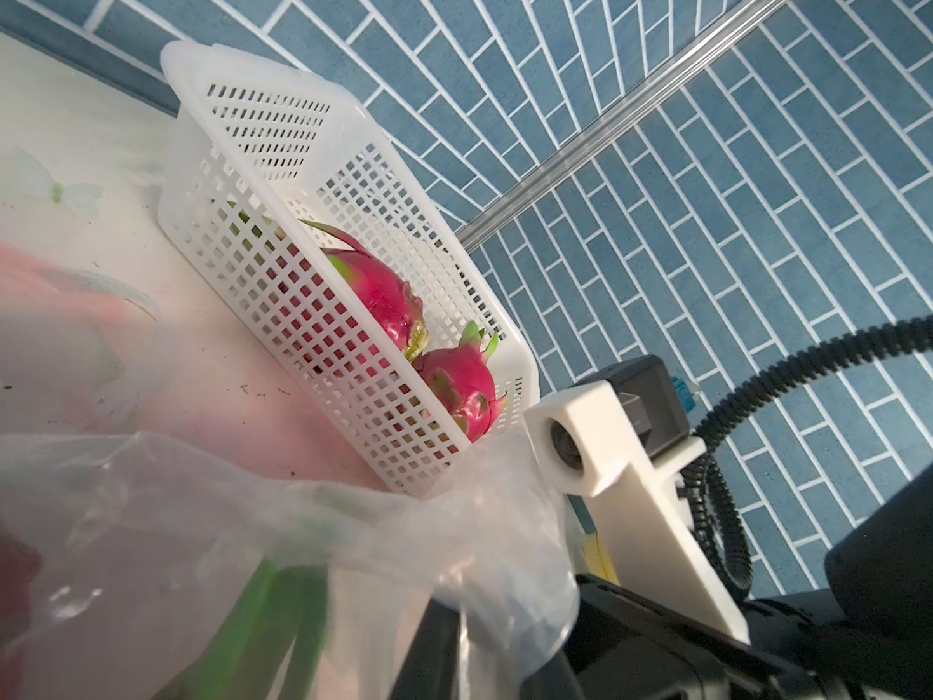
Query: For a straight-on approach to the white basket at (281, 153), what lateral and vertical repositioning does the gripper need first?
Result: Move 182 mm left and 59 mm up.
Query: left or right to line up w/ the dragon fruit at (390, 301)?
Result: Easy: left.
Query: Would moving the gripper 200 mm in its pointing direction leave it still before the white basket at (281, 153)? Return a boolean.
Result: True
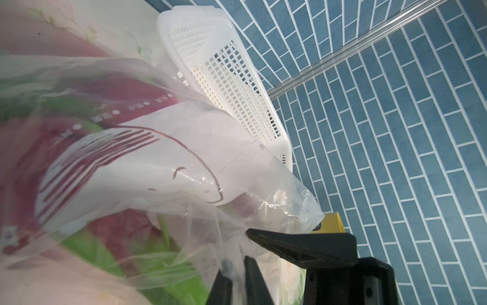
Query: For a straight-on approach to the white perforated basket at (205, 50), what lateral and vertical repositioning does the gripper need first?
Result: Move 72 mm left and 127 mm up.
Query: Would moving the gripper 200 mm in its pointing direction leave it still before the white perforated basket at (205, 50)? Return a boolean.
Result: True
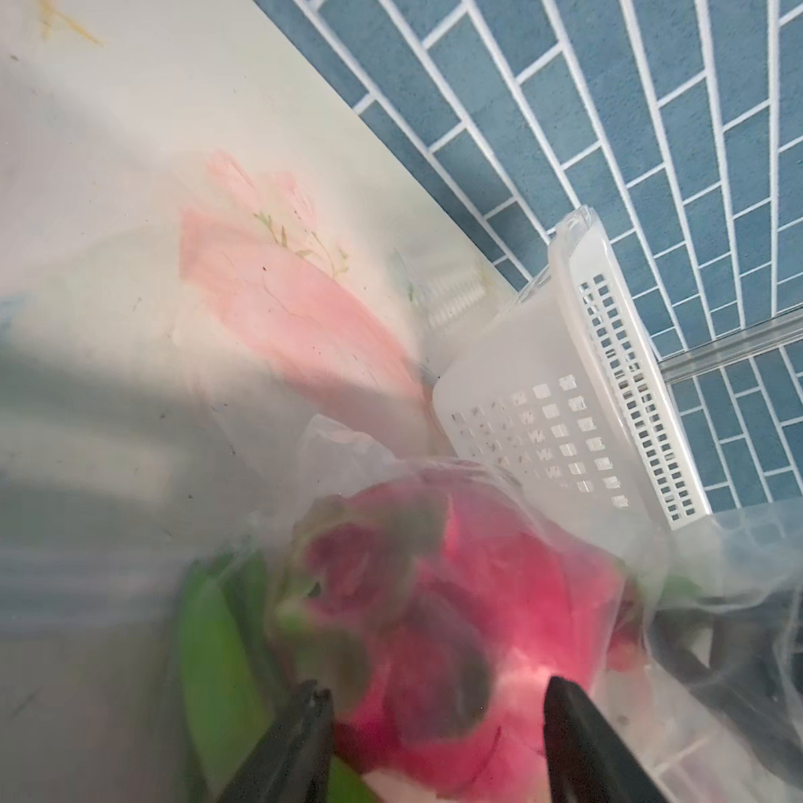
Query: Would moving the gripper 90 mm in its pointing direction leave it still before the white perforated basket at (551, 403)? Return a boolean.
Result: True
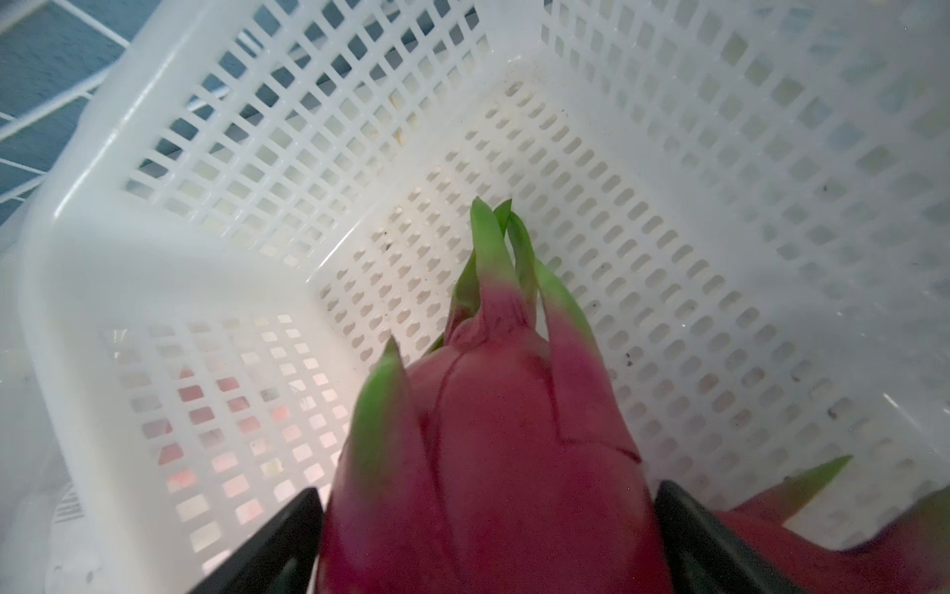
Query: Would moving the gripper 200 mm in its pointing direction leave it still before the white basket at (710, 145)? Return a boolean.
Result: False
